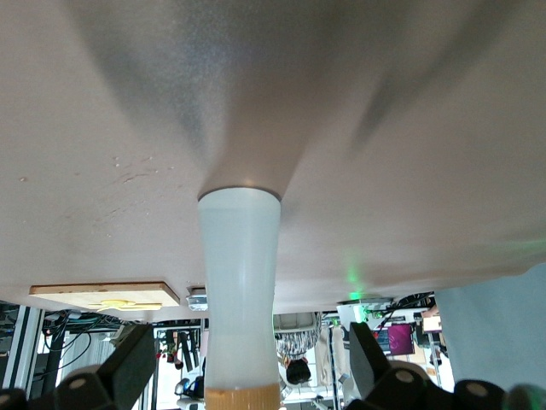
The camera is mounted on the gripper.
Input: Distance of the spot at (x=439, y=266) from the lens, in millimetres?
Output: I'd say 687 millimetres.
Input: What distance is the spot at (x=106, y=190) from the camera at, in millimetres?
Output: The camera is 248 millimetres from the spot at (x=106, y=190).
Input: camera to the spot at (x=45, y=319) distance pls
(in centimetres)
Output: It's about 115.9 centimetres away.
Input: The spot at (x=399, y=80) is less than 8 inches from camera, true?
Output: Yes
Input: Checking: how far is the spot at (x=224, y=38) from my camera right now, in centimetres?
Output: Roughly 12.7 centimetres from the viewpoint.
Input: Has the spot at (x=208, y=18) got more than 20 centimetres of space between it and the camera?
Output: No
